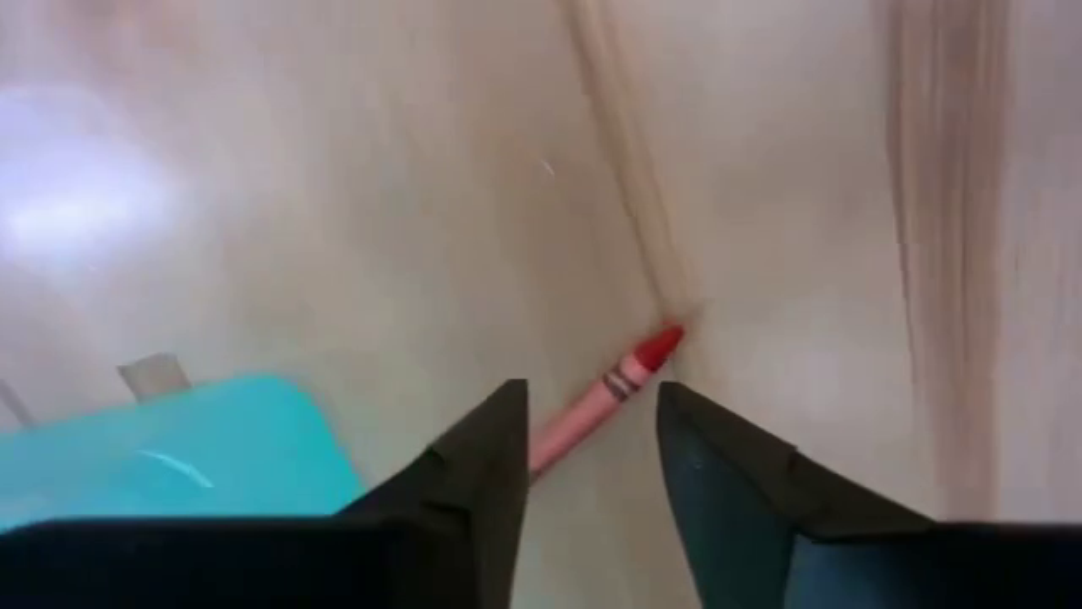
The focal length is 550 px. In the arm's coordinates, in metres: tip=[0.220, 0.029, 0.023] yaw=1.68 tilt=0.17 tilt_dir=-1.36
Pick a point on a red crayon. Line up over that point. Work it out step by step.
Red crayon: at (595, 406)
Going straight down, the gripper lands at: (608, 337)
Error right in the image ≈ -0.003 m
Error up in the image ≈ -0.021 m
Image right, in the arm's axes = (cos(yaw), sin(yaw)) = (cos(1.68), sin(1.68)) = (-0.109, 0.994)
Image up, in the arm's axes = (-sin(yaw), cos(yaw)) = (-0.994, -0.109)
Move = error right · image right + error up · image up = -0.003 · (-0.109, 0.994) + (-0.021) · (-0.994, -0.109) = (0.021, -0.001) m
New position = tip + move = (0.220, 0.029) + (0.021, -0.001) = (0.241, 0.028) m
Distance to move = √(0.021² + (-0.001)²) = 0.021 m
Lined up before moving (within 0.02 m)? 0.021 ≥ 0.02, so no
